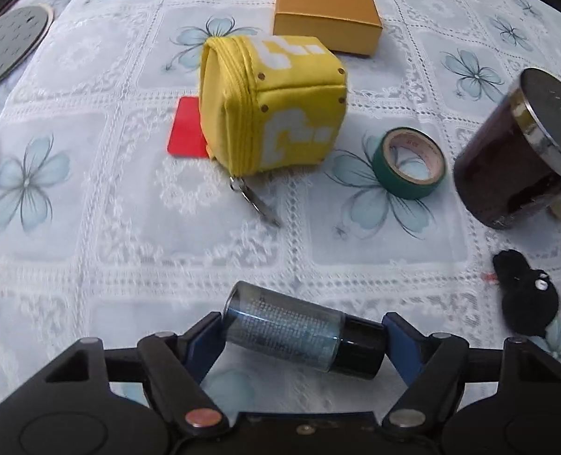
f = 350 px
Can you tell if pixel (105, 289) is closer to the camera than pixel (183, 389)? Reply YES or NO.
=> NO
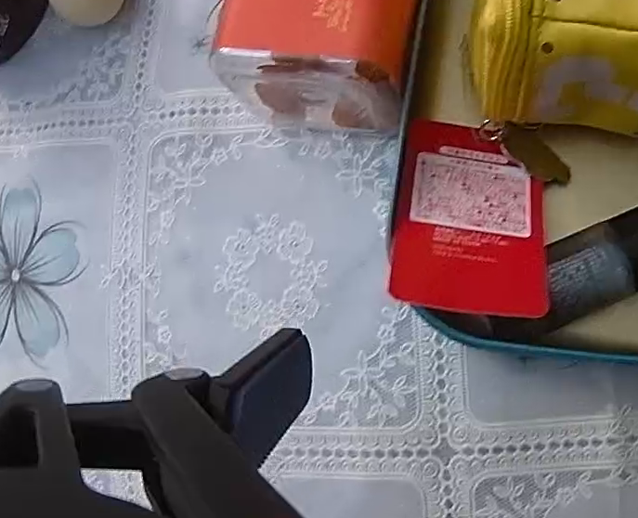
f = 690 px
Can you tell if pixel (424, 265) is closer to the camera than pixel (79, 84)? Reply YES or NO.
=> YES
